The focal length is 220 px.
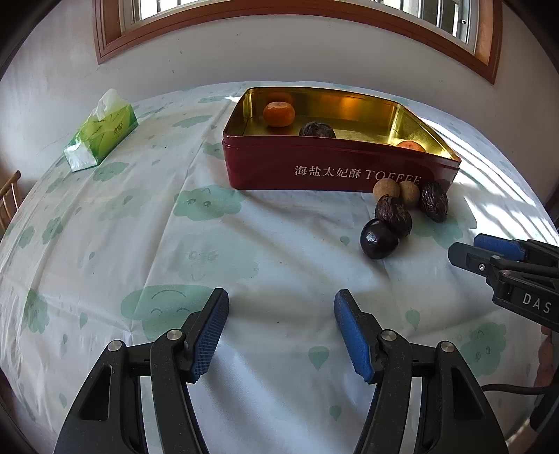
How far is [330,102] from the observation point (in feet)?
0.88

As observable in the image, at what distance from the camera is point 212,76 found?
52.1cm

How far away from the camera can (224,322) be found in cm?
11.1

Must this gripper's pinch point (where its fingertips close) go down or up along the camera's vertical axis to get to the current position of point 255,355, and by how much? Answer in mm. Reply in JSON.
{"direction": "down", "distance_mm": 29}

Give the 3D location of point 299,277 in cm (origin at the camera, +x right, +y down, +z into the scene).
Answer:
(1.2, 2.6, 13.3)

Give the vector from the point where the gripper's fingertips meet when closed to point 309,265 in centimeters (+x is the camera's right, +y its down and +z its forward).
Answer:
(1.9, -1.6, 0.8)

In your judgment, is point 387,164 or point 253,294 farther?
point 387,164

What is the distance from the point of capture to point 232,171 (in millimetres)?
172

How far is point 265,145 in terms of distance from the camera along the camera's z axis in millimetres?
152

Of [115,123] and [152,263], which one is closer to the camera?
[152,263]

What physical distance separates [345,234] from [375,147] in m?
0.07

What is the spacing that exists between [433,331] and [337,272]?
3.20 inches

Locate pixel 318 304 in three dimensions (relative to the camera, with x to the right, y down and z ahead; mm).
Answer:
(22, 40, 122)

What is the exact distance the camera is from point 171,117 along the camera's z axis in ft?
1.05

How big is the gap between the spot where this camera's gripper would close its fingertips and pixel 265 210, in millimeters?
68

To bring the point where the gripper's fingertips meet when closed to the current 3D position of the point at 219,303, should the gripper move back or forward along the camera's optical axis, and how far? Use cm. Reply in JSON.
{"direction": "back", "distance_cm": 2.7}

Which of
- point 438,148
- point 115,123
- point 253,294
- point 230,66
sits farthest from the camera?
point 230,66

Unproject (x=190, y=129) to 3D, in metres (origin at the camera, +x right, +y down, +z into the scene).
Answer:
(-0.135, -0.161, 0.272)

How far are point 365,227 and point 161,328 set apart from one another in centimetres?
14.8

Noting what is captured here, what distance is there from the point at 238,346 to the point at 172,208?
0.421ft

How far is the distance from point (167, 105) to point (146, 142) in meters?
0.20

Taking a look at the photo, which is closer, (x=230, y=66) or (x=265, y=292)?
(x=265, y=292)

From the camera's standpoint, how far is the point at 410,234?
156 millimetres

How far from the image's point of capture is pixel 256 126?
0.870 ft

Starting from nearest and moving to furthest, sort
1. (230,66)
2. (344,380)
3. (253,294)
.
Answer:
(344,380), (253,294), (230,66)

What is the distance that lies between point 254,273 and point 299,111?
0.26 m

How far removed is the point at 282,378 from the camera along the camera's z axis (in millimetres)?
95
